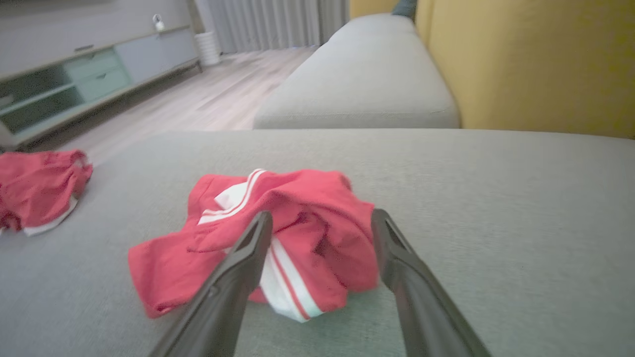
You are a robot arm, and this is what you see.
For the surface at <295, 16> and the surface at <401, 268>, how much farther from the camera is the first? Round it. Don't use digits. Three hundred eighteen centimetres
Work out how far the surface at <248, 151> is from the camera's viewpoint. Round it. Don't use digits. Forty-two centimetres
closest to cam between the surface at <61, 35> and the surface at <310, 116>? The surface at <310, 116>
How far apart, point to point, are the surface at <116, 178> and the surface at <401, 268>? Round it. Don't use digits. Fifty-two centimetres
Depth reading at the surface at <116, 178>? Round it. Don't use digits. Forty-two centimetres
Report the depth value at the surface at <580, 83>. Round it. Don't use digits. Forty-one centimetres
Distance from the surface at <61, 35> to the surface at <310, 116>? Round it. Don't use digits. Two hundred sixty-two centimetres
